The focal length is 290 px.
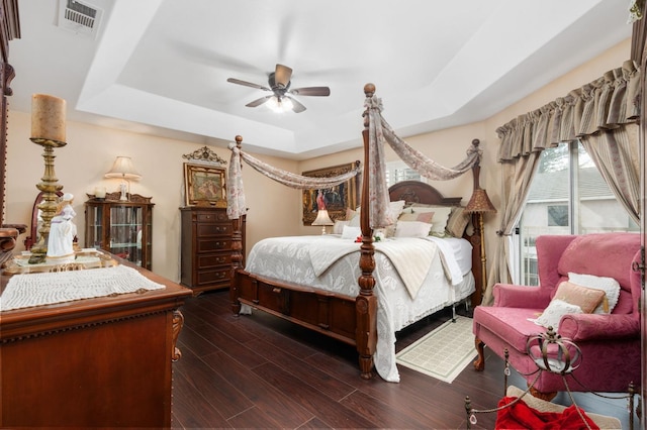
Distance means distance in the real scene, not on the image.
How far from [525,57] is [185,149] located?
16.1ft

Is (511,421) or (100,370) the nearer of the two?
(100,370)

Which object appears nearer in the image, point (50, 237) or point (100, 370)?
point (100, 370)

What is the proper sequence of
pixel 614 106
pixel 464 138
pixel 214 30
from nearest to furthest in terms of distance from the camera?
1. pixel 614 106
2. pixel 214 30
3. pixel 464 138

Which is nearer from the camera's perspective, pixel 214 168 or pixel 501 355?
pixel 501 355

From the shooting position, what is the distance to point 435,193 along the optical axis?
4391 millimetres

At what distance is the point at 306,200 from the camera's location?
6523 millimetres

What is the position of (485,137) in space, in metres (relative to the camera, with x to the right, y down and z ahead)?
(2.22, -1.06, 4.00)

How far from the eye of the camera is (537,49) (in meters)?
2.46

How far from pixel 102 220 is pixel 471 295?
5114 millimetres

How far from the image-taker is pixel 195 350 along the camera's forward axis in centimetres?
271

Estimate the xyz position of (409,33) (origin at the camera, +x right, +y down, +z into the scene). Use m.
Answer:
(0.88, -1.85, 2.98)

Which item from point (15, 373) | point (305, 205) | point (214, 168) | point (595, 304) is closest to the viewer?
point (15, 373)

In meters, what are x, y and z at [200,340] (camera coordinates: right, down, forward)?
(-1.23, 1.26, 2.93)

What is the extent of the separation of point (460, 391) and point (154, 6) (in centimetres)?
374

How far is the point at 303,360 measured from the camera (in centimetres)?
254

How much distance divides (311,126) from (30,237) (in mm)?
4426

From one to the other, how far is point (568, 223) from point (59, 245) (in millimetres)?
4038

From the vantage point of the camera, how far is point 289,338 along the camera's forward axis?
302cm

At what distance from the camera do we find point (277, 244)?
3404 mm

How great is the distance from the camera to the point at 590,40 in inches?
91.1

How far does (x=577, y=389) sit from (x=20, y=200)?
5816 millimetres

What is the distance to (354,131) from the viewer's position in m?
5.04
